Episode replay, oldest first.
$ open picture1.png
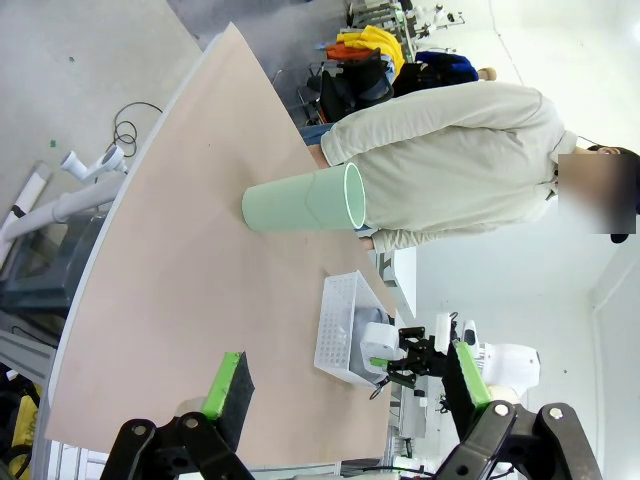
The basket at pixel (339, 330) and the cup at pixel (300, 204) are 13 inches apart.
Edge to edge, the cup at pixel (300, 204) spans 3 inches.
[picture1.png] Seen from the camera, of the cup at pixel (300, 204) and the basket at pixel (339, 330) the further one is the basket.
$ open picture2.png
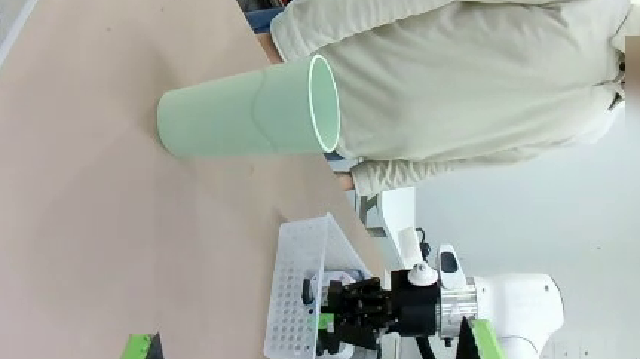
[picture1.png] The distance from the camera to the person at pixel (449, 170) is 33 inches.
